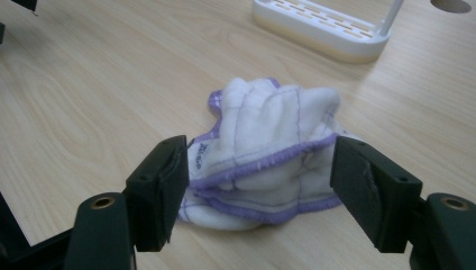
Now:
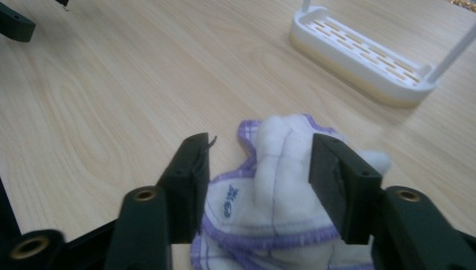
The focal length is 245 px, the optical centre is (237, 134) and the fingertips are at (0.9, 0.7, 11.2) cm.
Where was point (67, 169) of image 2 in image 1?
[51, 154]
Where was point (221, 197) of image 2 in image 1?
[194, 155]
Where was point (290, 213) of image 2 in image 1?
[248, 147]
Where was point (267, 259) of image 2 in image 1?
[235, 193]
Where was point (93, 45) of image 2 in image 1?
[65, 46]
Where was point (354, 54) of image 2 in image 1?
[313, 22]
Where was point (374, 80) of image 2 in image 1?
[332, 41]
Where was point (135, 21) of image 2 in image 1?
[105, 22]
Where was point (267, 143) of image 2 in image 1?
[229, 99]
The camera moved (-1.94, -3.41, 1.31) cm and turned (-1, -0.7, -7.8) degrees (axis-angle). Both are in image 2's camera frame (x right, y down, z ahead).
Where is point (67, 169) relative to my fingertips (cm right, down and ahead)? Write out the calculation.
In image 1: (51, 154)
Lens distortion: small
With the camera's turn undone = (51, 154) rotated by (1, 0.7, 7.8) degrees = (55, 125)
Disparity in y = 125 − 169 = -44 px
Pixels from centre = 125 − 134 = -9 px
Depth = (focal length × move down − pixels from centre × move ahead) ÷ disparity = (245 × (-3.41) − (-9) × 1.31) ÷ (-44) = (-835.45 − (-11.79)) ÷ (-44) = -823.66 ÷ (-44) = 18.7 cm
Right of the camera = (x − centre x) × depth ÷ focal length = (67 − 237) × 18.7 ÷ 245 = -13.0 cm
Down from the camera = (y − centre y) × depth ÷ focal length = (169 − 134) × 18.7 ÷ 245 = 2.7 cm
From the fingertips = (right, down, depth) − fingertips = (-13.0, 2.7, 18.7) − (0.9, 0.7, 11.2) = (-13.9, 2.0, 7.5) cm
Between the fingers? no
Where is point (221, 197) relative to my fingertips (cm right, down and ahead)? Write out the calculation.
In image 1: (194, 155)
Lens distortion: small
With the camera's turn undone = (194, 155) rotated by (1, 0.7, 7.8) degrees = (195, 145)
Disparity in y = 145 − 197 = -52 px
Pixels from centre = 145 − 134 = 11 px
Depth = (focal length × move down − pixels from centre × move ahead) ÷ disparity = (245 × (-3.41) − 11 × 1.31) ÷ (-52) = (-835.45 − 14.41) ÷ (-52) = -849.86 ÷ (-52) = 16.3 cm
Right of the camera = (x − centre x) × depth ÷ focal length = (221 − 237) × 16.3 ÷ 245 = -1.1 cm
Down from the camera = (y − centre y) × depth ÷ focal length = (197 − 134) × 16.3 ÷ 245 = 4.2 cm
From the fingertips = (right, down, depth) − fingertips = (-1.1, 4.2, 16.3) − (0.9, 0.7, 11.2) = (-2.0, 3.5, 5.1) cm
Between the fingers? no
